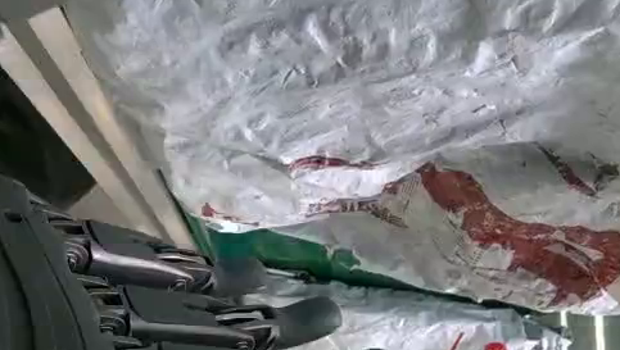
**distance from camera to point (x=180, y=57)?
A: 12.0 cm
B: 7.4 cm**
B: 7.4 cm

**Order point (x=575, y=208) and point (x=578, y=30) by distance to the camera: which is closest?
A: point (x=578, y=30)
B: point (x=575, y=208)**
A: point (x=578, y=30)

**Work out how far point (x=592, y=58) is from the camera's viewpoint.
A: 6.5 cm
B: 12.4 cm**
A: 6.5 cm

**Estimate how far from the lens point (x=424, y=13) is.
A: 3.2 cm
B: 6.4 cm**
B: 6.4 cm

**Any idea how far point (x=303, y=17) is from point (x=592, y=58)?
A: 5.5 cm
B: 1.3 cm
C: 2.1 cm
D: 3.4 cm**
D: 3.4 cm

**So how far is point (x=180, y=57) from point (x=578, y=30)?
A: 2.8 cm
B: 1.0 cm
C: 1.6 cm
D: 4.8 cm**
D: 4.8 cm

